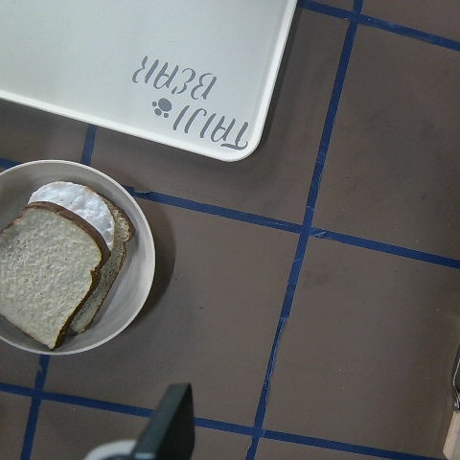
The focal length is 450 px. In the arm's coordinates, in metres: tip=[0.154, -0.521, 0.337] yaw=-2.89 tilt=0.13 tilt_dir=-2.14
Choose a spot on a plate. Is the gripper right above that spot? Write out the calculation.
Plate: at (8, 191)
Where the gripper would land: (274, 276)
Gap right in the picture ≈ -0.275 m
Gap up in the picture ≈ 0.099 m
Picture right, in the arm's axes = (cos(yaw), sin(yaw)) = (cos(-2.89), sin(-2.89)) = (-0.969, -0.249)
Picture up, in the arm's axes = (-sin(yaw), cos(yaw)) = (0.249, -0.969)
Move = gap right × picture right + gap up × picture up = -0.275 × (-0.969, -0.249) + 0.099 × (0.249, -0.969) = (0.291, -0.027) m
Target = tip + move = (0.154, -0.521) + (0.291, -0.027) = (0.445, -0.548) m
Length of the move = √(0.291² + (-0.027)²) = 0.292 m
Lined up (within 0.02 m)? 0.292 ≥ 0.02, so no
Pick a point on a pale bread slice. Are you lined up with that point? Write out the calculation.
Pale bread slice: at (123, 225)
Where the gripper would land: (274, 276)
Gap right in the picture ≈ -0.158 m
Gap up in the picture ≈ 0.060 m
Picture right, in the arm's axes = (cos(yaw), sin(yaw)) = (cos(-2.89), sin(-2.89)) = (-0.969, -0.249)
Picture up, in the arm's axes = (-sin(yaw), cos(yaw)) = (0.249, -0.969)
Move = gap right × picture right + gap up × picture up = -0.158 × (-0.969, -0.249) + 0.060 × (0.249, -0.969) = (0.168, -0.019) m
Target = tip + move = (0.154, -0.521) + (0.168, -0.019) = (0.322, -0.540) m
Length of the move = √(0.168² + (-0.019)²) = 0.169 m
Lined up (within 0.02 m)? 0.169 ≥ 0.02, so no
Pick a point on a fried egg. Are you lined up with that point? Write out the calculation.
Fried egg: at (76, 196)
Where the gripper would land: (274, 276)
Gap right in the picture ≈ -0.200 m
Gap up in the picture ≈ 0.091 m
Picture right, in the arm's axes = (cos(yaw), sin(yaw)) = (cos(-2.89), sin(-2.89)) = (-0.969, -0.249)
Picture up, in the arm's axes = (-sin(yaw), cos(yaw)) = (0.249, -0.969)
Move = gap right × picture right + gap up × picture up = -0.200 × (-0.969, -0.249) + 0.091 × (0.249, -0.969) = (0.216, -0.038) m
Target = tip + move = (0.154, -0.521) + (0.216, -0.038) = (0.370, -0.559) m
Length of the move = √(0.216² + (-0.038)²) = 0.219 m
Lined up (within 0.02 m)? 0.219 ≥ 0.02, so no
